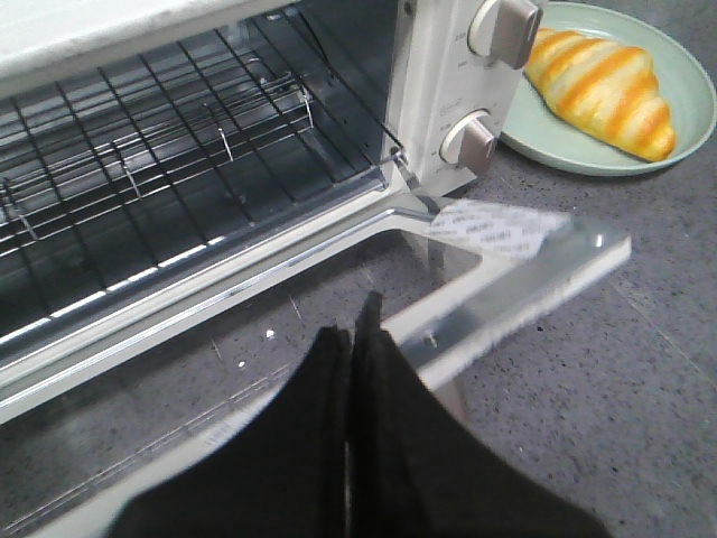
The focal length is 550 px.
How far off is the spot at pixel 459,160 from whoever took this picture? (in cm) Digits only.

32.1

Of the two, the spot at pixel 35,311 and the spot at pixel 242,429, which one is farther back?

spot at pixel 35,311

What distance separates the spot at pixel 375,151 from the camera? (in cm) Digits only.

32.5

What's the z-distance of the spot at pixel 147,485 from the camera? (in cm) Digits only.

15.3

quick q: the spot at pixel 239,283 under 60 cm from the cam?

yes

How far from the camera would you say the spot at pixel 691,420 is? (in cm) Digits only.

30.6

